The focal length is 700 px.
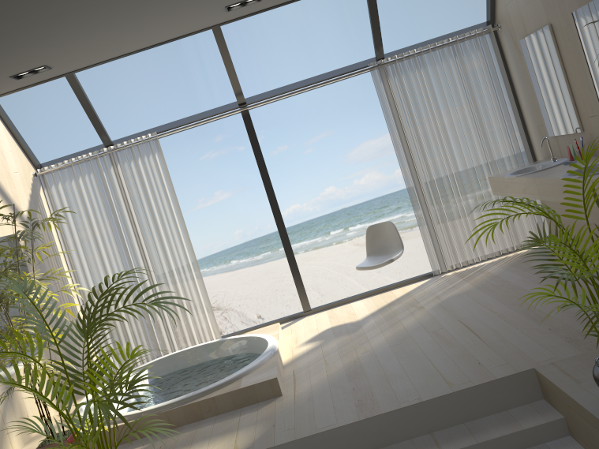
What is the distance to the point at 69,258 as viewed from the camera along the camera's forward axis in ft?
21.6

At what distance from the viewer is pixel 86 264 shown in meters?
6.61

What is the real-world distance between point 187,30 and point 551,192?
10.3ft

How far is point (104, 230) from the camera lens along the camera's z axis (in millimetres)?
6576

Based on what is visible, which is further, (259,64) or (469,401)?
(259,64)

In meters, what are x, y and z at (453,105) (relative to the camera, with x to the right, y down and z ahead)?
(1.43, -1.11, 6.51)

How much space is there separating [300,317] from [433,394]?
3010mm

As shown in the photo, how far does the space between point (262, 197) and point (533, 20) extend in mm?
11585

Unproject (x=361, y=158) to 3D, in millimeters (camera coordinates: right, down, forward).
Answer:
(1495, -1597, 16811)

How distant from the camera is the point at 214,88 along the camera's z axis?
16651mm

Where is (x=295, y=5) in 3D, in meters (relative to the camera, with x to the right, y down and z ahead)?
(-0.09, -5.25, 16.55)

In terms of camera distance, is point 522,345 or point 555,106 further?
point 555,106

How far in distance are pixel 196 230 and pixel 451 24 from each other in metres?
7.65

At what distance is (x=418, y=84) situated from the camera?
649 cm

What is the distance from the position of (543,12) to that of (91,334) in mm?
4215

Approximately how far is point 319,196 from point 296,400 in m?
12.7

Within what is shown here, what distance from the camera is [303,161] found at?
55.4 ft

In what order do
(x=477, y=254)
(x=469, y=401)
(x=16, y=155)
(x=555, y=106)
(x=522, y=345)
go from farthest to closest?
(x=477, y=254)
(x=16, y=155)
(x=555, y=106)
(x=522, y=345)
(x=469, y=401)

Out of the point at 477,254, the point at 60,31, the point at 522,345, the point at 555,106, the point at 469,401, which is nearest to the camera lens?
the point at 469,401

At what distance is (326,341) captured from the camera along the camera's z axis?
559 cm

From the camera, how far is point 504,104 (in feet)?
21.4

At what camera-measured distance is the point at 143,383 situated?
5.76 m

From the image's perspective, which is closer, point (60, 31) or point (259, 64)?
point (60, 31)
